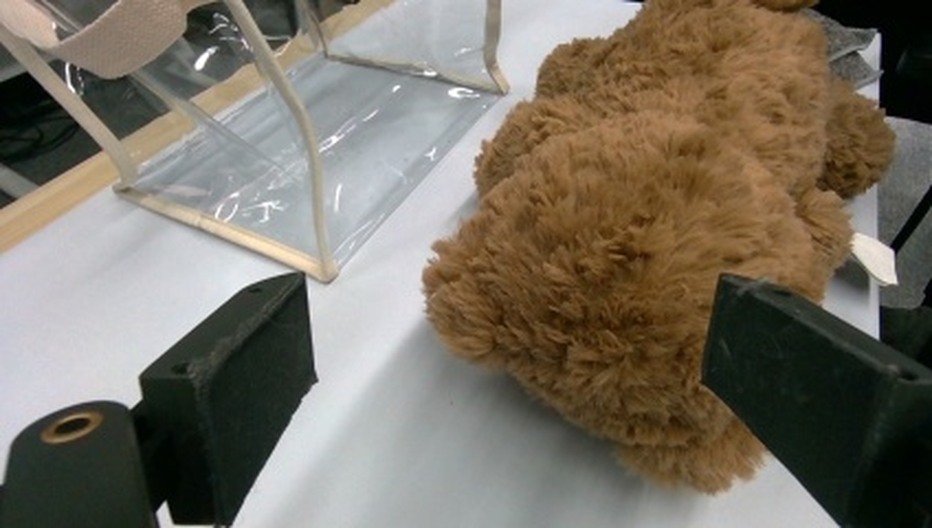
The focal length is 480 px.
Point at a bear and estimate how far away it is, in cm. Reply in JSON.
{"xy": [647, 221], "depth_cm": 14.9}
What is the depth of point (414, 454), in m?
0.220
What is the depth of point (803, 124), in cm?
20.3
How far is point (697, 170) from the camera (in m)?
0.148
